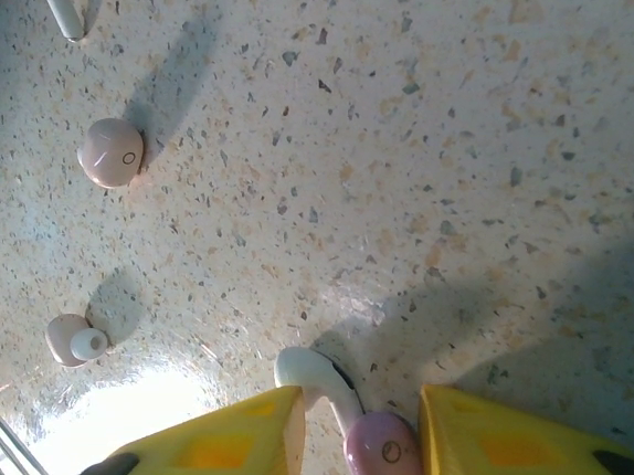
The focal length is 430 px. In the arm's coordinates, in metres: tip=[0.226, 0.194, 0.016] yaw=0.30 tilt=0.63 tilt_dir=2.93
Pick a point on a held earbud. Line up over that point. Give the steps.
Held earbud: pixel (381, 456)
Where the gripper would land: (379, 392)
Error right in the picture: about 0.006 m
Error up in the picture: about -0.009 m
Picture right, in the arm's axes = (cos(yaw), sin(yaw)) = (cos(0.30), sin(0.30)) = (0.955, 0.296)
Picture up, in the arm's axes = (-sin(yaw), cos(yaw)) = (-0.296, 0.955)
Move = error right * picture right + error up * picture up = 0.006 * (0.955, 0.296) + (-0.009) * (-0.296, 0.955) = (0.008, -0.007) m
Target = tip + move = (0.226, 0.194) + (0.008, -0.007) = (0.234, 0.187) m
Distance to move = sqrt(0.008^2 + (-0.007)^2) = 0.011 m
Lined up before moving (within 0.02 m)? 0.011 < 0.02, so yes
